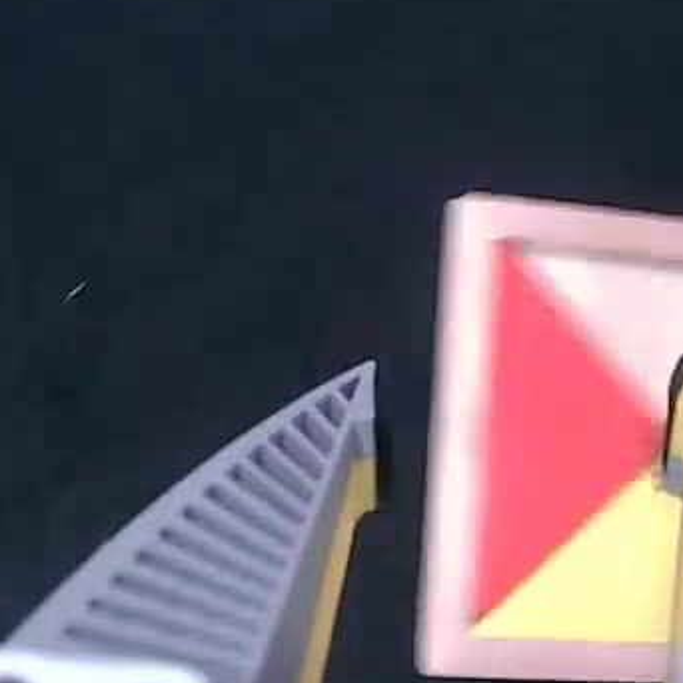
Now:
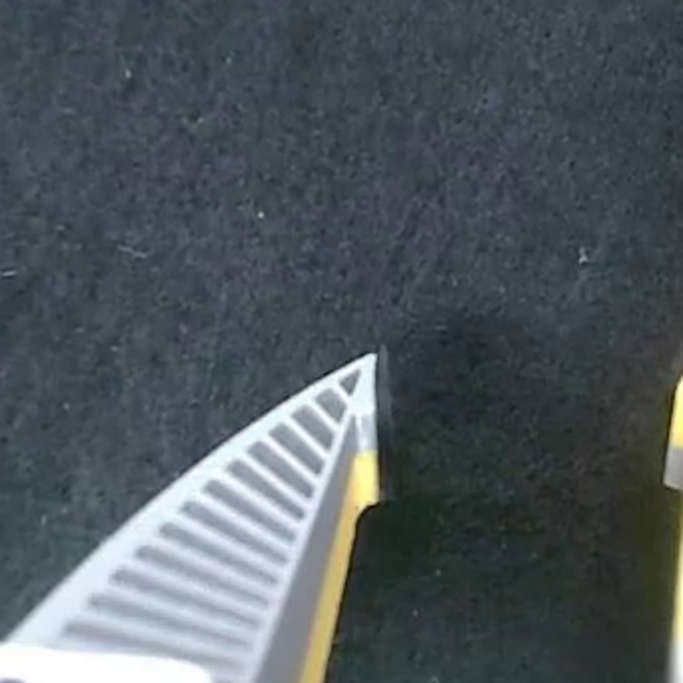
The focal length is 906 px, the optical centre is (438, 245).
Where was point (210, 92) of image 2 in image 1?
out of view
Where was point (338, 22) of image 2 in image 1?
out of view
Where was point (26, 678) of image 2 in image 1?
on the gripper
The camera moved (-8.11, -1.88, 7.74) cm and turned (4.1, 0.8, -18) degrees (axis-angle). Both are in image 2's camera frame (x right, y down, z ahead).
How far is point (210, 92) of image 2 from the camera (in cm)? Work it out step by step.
Match in image 1: out of view, so can't triangulate
Estimated depth ≈ 13.8 cm
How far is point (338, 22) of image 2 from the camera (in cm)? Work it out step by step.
Match in image 1: out of view, so can't triangulate
Estimated depth ≈ 14.1 cm
